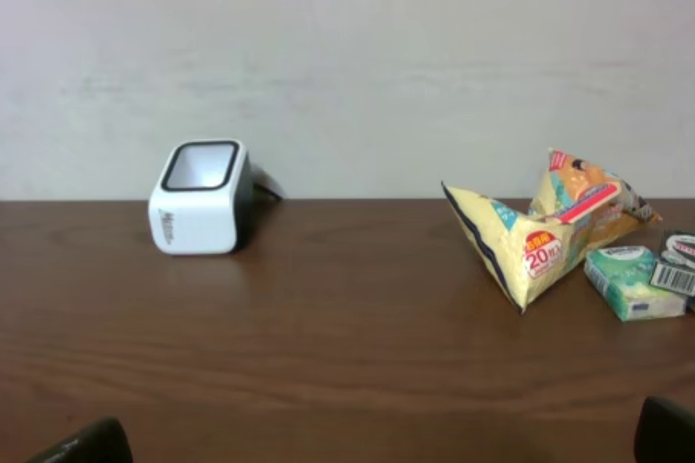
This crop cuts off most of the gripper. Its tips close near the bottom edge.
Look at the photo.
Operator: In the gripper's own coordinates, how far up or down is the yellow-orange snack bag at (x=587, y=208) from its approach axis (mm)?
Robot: down 57 millimetres
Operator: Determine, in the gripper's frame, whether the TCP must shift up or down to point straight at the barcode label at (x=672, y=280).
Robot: down
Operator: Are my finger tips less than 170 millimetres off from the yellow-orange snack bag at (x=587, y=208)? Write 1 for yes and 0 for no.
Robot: 0
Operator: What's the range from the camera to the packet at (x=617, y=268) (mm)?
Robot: around 410 millimetres
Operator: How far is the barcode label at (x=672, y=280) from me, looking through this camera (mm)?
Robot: around 375 millimetres
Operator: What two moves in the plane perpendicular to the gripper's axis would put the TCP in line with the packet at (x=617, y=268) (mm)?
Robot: right 203 millimetres, then down 95 millimetres
